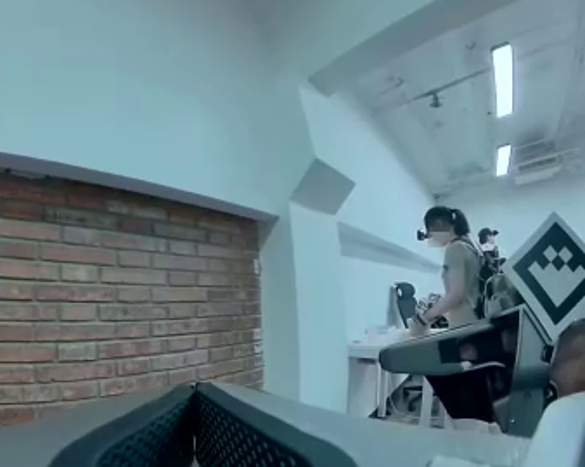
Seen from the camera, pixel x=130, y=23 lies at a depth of seventy-nine centimetres.
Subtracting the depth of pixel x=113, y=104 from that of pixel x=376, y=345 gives one hundred one centimetres.
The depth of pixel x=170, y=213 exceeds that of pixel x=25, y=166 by forty-five centimetres.
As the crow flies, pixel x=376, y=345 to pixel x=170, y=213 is one hundred forty-eight centimetres.
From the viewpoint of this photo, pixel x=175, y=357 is eighty centimetres away.
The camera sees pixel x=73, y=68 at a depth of fifty-seven centimetres.
